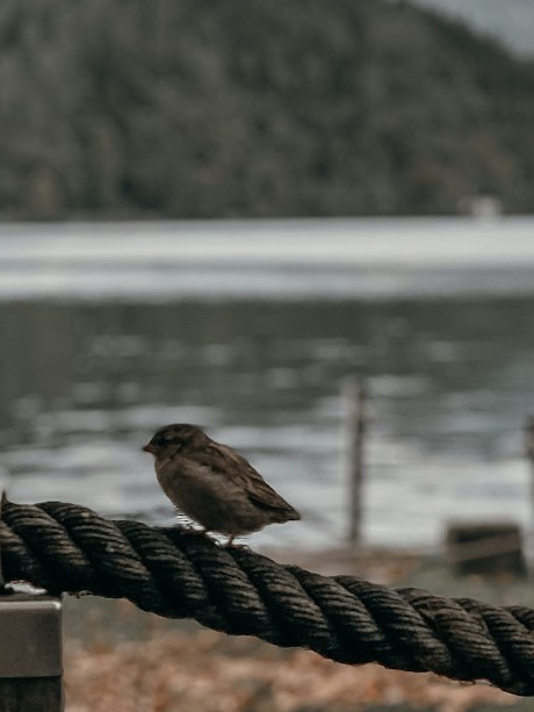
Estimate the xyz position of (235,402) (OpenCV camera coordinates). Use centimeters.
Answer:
(-83, 120, 5056)

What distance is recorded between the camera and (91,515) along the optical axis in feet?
6.64

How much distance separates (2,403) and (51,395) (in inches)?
92.3

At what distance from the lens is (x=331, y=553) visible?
51.9 feet

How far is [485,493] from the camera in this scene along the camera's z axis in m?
29.9

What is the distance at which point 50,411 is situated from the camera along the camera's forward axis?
4811 centimetres

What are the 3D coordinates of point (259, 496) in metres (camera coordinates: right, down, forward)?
(-0.01, 0.16, 2.23)

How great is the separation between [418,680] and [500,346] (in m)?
64.4

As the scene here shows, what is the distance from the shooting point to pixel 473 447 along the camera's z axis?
132 feet

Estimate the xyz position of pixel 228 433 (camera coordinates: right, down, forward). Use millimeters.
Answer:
(-837, 1675, 42056)

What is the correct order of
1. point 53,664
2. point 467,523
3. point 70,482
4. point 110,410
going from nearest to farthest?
point 53,664, point 467,523, point 70,482, point 110,410

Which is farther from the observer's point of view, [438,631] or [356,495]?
[356,495]

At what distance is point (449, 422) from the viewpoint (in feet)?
149

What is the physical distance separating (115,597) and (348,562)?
44.7ft

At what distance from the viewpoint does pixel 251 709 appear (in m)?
9.72

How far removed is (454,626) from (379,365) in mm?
62021

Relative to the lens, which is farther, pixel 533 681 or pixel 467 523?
pixel 467 523

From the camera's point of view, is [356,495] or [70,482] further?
[70,482]

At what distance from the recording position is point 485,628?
6.87 feet

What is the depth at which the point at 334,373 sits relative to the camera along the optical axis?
6009 cm

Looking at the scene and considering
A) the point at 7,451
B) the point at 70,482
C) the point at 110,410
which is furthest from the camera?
the point at 110,410

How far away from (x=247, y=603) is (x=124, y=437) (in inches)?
1560

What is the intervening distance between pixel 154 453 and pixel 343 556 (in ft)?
44.7
